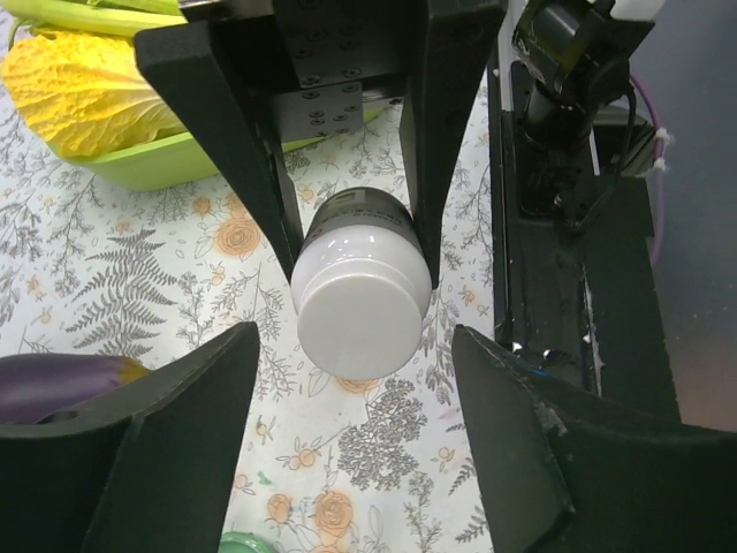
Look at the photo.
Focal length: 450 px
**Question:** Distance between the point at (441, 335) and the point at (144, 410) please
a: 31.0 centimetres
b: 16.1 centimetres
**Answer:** a

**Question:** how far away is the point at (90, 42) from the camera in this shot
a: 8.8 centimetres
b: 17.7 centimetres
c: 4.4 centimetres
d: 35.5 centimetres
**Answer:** d

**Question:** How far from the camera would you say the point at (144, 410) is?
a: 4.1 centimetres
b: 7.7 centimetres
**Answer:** b

